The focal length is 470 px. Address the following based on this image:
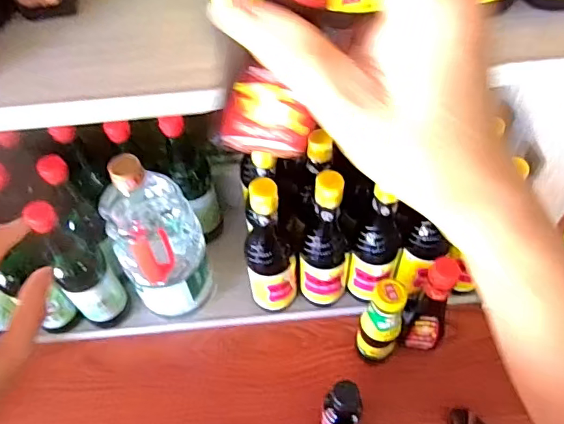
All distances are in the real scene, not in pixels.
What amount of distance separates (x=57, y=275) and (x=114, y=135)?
0.188 metres

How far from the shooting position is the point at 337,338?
2.308 ft

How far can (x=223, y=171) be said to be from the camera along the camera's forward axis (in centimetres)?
76.9

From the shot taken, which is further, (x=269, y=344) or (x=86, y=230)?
(x=269, y=344)

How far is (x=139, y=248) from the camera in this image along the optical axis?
0.554 meters

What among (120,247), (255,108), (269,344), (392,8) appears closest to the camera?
(392,8)

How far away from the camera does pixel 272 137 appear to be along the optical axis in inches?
9.72

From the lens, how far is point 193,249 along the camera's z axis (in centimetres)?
61.6

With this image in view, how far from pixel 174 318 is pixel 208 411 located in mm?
138

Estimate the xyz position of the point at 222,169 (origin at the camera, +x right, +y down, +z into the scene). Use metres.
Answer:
(-0.096, -0.069, 0.768)

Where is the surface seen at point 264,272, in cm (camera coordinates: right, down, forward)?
(-2.2, 7.7, 61.0)

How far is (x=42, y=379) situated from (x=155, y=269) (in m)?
0.240

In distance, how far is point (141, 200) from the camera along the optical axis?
56.1 cm

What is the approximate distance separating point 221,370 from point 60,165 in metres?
0.354

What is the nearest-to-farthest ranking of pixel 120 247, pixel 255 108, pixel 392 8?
pixel 392 8, pixel 255 108, pixel 120 247

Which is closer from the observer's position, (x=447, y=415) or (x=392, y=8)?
(x=392, y=8)

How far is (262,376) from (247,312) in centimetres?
9.5

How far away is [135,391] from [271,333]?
0.207 meters

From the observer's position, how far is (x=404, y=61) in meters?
0.162

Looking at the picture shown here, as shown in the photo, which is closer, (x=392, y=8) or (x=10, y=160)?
(x=392, y=8)

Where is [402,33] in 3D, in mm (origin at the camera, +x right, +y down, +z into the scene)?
(40, -60, 159)

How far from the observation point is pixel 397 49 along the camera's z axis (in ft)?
0.529

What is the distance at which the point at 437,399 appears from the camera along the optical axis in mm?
645
